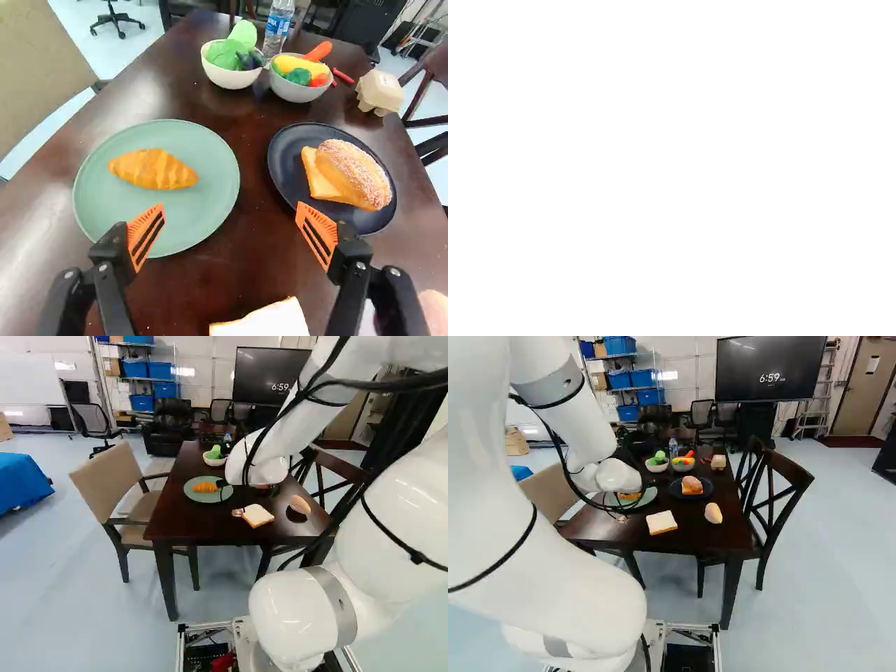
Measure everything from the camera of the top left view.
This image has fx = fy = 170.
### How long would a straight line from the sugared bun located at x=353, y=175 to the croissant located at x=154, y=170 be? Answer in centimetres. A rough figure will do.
31

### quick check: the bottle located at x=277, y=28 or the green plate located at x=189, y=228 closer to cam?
green plate

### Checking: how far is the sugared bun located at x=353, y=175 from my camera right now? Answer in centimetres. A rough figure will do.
26

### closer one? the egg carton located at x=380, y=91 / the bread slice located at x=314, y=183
bread slice

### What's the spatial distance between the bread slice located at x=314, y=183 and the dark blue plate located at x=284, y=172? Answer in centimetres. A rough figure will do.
6

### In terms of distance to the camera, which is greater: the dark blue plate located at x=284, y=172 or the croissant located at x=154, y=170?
dark blue plate

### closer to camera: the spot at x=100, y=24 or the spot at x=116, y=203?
spot at x=116, y=203

